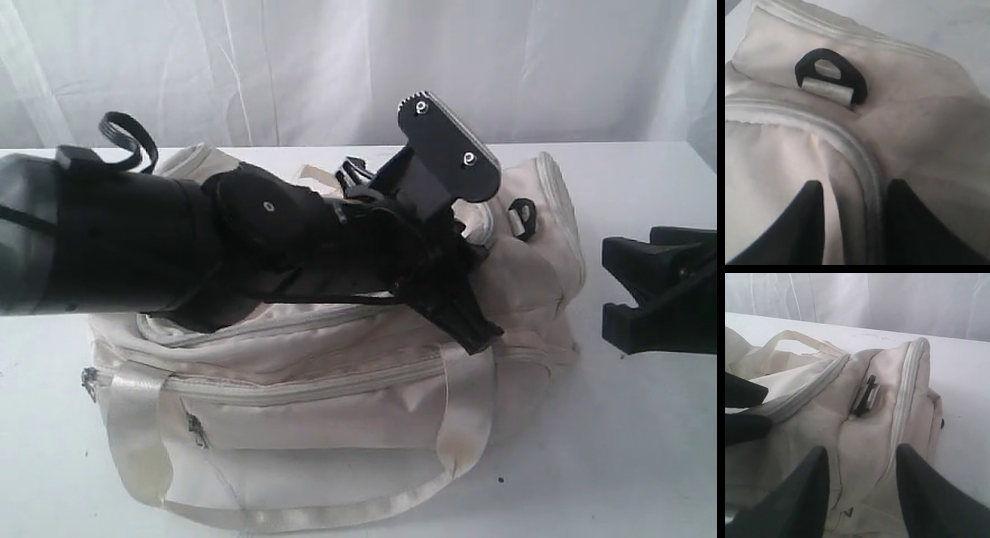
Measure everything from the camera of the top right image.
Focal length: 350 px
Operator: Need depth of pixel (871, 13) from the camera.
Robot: 18.9 in
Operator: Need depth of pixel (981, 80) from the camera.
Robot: 14.3 in
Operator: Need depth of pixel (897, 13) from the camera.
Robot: 18.3 in
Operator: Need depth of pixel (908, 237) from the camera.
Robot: 3.4 in
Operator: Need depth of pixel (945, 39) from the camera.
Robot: 16.3 in
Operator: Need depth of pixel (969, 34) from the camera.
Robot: 16.1 in
